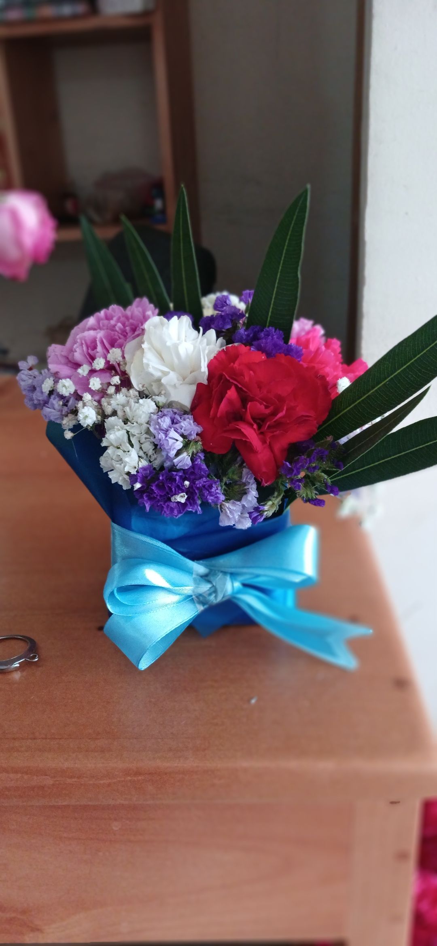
<question>From the image, estimate how long the ribbon tail at (304, 628) really is. Use cm.</question>
<answer>7.9cm</answer>
<question>From the image, estimate how long the pink carnation at (98, 343) really is. Use cm.</question>
<answer>6.1cm</answer>
<question>Give me the depth of the white carnation at (171, 358). Use cm.</question>
<answer>39.3cm</answer>
